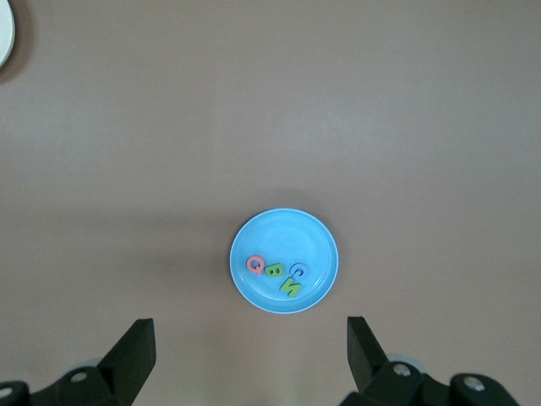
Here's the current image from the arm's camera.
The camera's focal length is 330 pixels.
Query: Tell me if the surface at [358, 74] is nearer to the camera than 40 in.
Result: yes
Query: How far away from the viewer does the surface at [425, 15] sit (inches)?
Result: The surface at [425, 15] appears at a camera distance of 22.2 in.
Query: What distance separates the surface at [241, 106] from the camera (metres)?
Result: The depth of the surface at [241, 106] is 0.586 m.
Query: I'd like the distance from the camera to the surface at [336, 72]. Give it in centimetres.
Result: In camera coordinates, the surface at [336, 72] has a depth of 57.8 cm.
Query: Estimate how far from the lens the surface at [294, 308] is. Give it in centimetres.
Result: The z-distance from the camera to the surface at [294, 308] is 61.1 cm.
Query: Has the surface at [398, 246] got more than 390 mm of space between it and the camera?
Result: yes
